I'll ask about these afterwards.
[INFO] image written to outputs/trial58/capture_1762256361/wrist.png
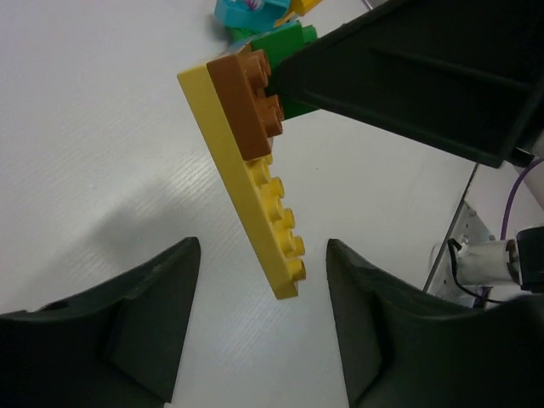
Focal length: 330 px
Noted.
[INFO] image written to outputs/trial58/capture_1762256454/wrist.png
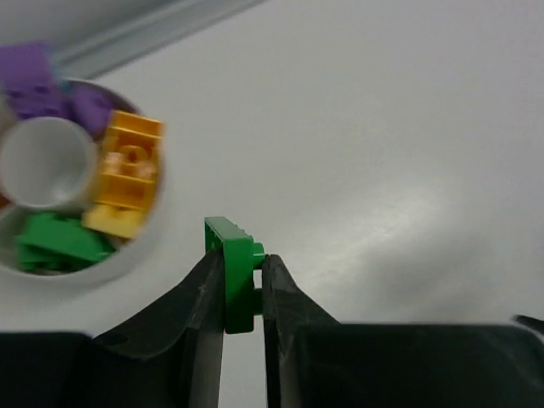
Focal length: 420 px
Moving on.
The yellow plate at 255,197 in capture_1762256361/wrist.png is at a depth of 12.1 cm.
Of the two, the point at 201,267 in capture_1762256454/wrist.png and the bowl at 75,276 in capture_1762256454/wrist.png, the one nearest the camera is the point at 201,267 in capture_1762256454/wrist.png.
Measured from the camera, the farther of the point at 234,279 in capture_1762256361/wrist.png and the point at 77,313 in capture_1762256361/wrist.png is the point at 234,279 in capture_1762256361/wrist.png.
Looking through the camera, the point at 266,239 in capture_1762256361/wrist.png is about 12.8 cm away.
